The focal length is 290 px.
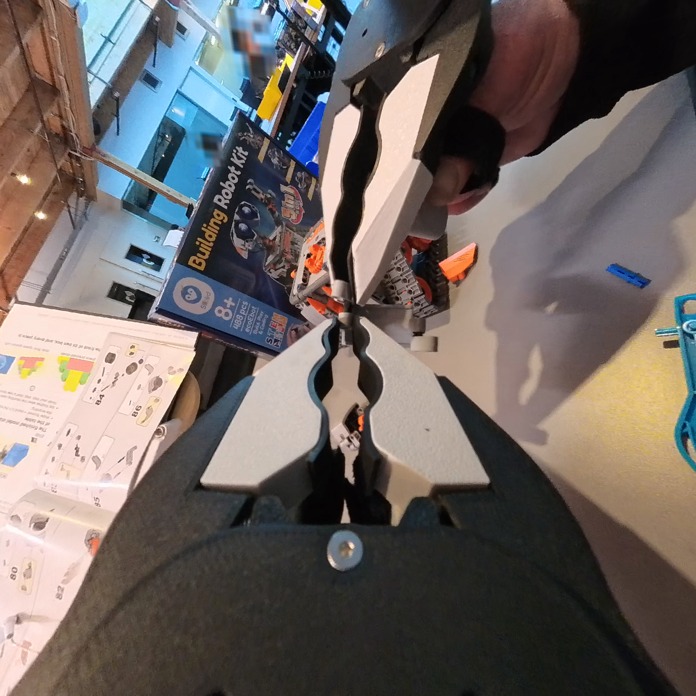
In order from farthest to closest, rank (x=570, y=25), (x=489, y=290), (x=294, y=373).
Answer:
(x=489, y=290)
(x=570, y=25)
(x=294, y=373)

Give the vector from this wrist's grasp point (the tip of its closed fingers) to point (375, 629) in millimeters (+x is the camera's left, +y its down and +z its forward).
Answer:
(-4, 55, -111)

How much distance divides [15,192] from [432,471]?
7.44m

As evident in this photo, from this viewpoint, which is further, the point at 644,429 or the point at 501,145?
the point at 644,429

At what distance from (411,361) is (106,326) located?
0.43 metres

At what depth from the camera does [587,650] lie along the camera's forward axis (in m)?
0.04

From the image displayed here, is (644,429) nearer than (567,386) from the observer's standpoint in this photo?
Yes

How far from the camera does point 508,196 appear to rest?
0.28 meters

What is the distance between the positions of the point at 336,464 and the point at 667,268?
0.30m

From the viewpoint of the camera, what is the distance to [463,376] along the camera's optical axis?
25.2cm

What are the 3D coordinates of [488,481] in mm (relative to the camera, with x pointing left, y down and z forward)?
(-31, 29, 64)

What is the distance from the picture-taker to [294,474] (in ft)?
0.22

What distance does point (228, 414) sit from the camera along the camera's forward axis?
8.0 cm

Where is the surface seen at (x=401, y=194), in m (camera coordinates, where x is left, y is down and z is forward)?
(-0.022, -0.064, 0.122)

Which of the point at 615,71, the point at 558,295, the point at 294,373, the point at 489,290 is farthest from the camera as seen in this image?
the point at 489,290

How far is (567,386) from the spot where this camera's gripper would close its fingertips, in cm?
15.5

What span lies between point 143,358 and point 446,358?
346 millimetres

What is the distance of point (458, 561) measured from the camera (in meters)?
0.05

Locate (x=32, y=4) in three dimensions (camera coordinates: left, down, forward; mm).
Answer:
(3727, -4052, 3445)

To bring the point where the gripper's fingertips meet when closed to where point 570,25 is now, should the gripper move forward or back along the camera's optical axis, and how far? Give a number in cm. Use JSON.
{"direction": "back", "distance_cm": 2.4}

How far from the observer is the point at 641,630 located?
137mm

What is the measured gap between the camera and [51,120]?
4689 mm

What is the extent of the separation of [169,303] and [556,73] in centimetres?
37.3

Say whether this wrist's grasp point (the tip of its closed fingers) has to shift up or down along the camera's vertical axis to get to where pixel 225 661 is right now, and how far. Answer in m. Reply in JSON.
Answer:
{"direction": "down", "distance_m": 0.057}

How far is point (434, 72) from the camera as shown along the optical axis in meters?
0.12

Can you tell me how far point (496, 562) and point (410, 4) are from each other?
7.74 inches

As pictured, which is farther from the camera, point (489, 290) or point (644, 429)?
point (489, 290)
